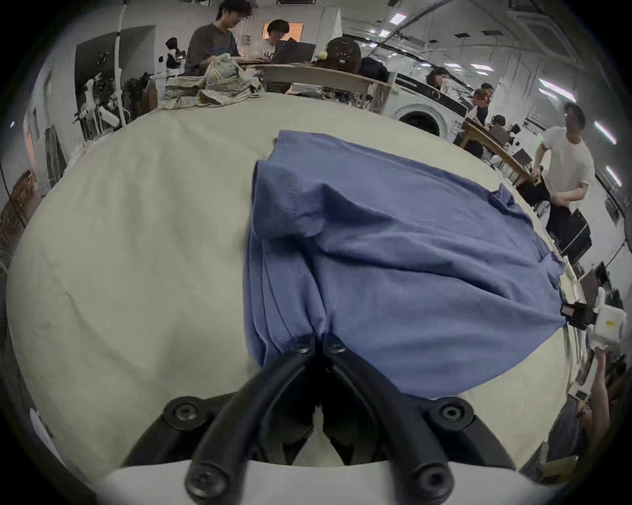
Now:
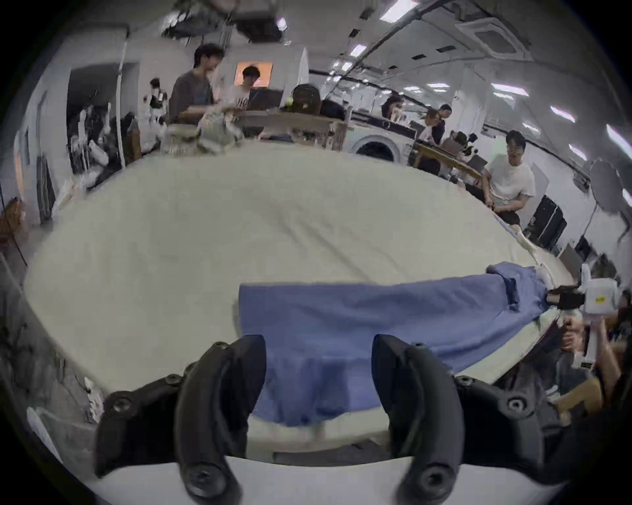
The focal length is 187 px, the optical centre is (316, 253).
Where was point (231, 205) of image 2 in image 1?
[213, 185]
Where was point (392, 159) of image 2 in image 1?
[438, 134]
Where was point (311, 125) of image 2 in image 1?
[347, 83]
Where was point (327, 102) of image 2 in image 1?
[368, 60]
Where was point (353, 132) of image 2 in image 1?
[397, 97]
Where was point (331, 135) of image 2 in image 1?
[368, 99]
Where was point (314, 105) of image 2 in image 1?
[352, 62]
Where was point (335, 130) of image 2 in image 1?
[375, 93]
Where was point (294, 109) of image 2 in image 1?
[328, 65]
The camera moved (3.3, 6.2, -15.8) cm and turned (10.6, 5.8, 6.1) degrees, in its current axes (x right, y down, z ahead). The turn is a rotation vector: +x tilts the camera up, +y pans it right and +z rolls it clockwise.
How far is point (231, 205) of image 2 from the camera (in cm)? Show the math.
In image 1: (213, 185)
Lens distortion: too large to triangulate
Depth by eye ≈ 31.7 cm
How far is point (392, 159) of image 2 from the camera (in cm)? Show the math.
In image 1: (438, 134)
Lens distortion: too large to triangulate
Depth by eye ≈ 137.6 cm
